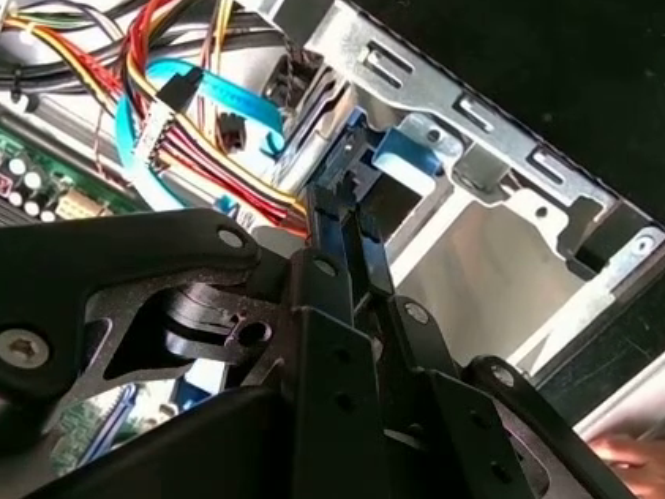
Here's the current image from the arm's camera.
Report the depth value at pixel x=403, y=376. Estimated at 11.0 cm.
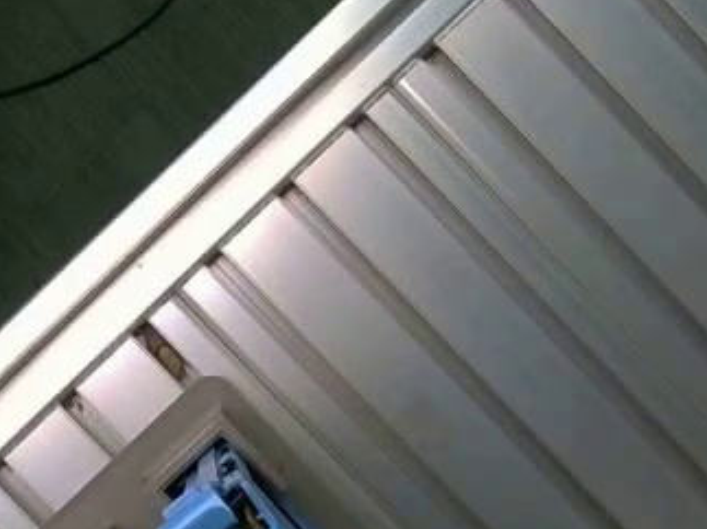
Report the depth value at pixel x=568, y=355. Estimated at 36.2 cm.
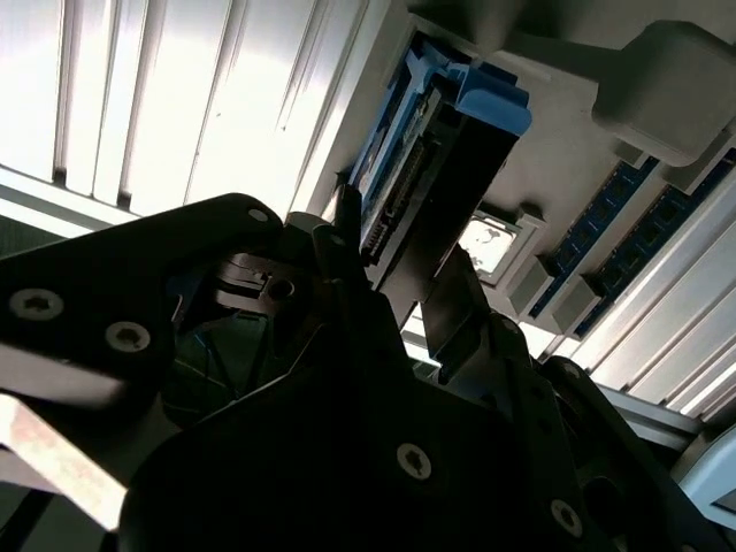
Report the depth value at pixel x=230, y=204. Estimated at 10.5 cm.
